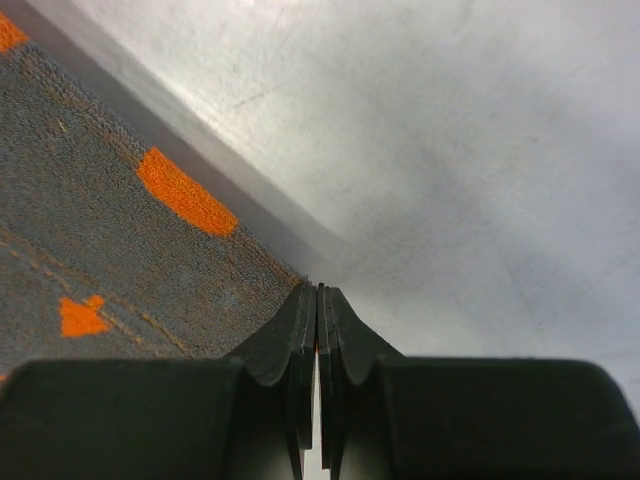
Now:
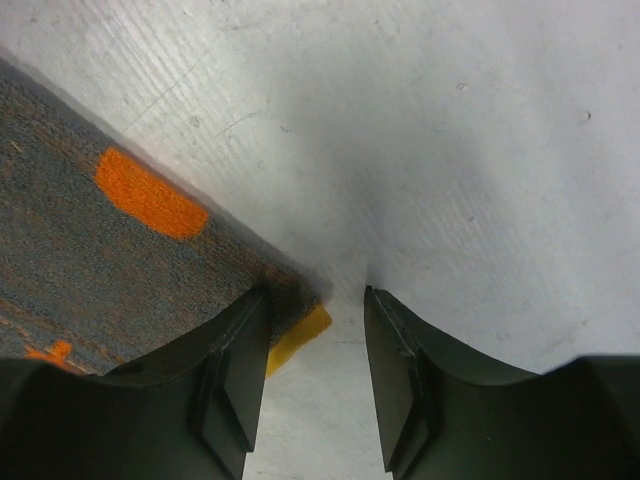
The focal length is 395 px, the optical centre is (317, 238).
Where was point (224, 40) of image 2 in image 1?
out of view
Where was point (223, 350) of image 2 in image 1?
on the gripper
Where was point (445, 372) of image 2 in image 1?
on the gripper
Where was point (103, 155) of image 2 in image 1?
moved
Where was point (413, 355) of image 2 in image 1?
on the gripper
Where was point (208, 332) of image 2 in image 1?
on the gripper
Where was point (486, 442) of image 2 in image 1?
on the gripper
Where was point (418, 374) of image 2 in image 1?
on the gripper
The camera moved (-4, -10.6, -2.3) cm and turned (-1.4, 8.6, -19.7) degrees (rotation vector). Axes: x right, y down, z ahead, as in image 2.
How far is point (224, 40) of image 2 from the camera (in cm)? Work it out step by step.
Match in image 1: out of view, so can't triangulate
Depth ~ 11.2 cm
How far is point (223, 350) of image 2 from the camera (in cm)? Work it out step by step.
Match in image 1: it moves with the camera, so can't triangulate
Depth ~ 8.4 cm
